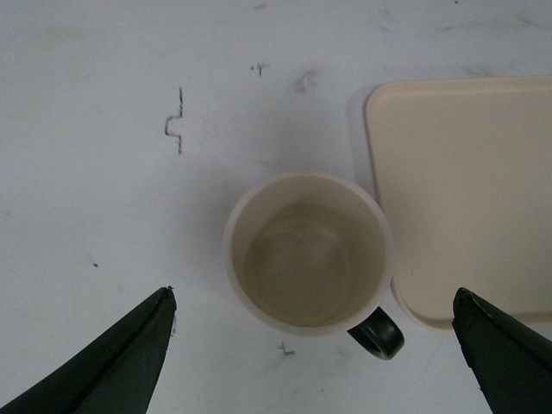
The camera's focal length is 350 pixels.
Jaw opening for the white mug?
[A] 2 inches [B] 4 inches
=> [B]
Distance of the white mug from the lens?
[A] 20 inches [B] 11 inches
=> [B]
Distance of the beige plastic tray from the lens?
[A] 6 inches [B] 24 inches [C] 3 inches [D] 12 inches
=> [D]
